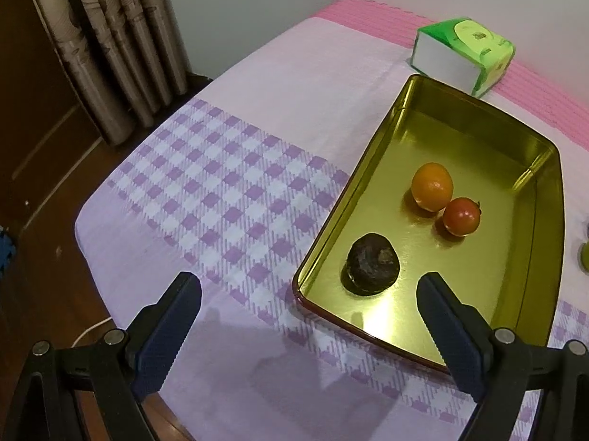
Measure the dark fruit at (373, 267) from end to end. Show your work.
Actual span ≈ 3.8 cm
Edges: (357, 239), (386, 288)
Span in pixels = √((386 − 357)² + (288 − 239)²) = 57 px
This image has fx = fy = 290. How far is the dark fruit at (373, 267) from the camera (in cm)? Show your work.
Depth = focal length × actual span / span in pixels = 290 × 3.8 / 57 = 19.3 cm
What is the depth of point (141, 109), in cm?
92.0
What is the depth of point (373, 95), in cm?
31.2
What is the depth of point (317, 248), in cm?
17.1
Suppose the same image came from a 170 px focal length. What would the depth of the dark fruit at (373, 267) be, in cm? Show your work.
Depth = focal length × actual span / span in pixels = 170 × 3.8 / 57 = 11.3 cm
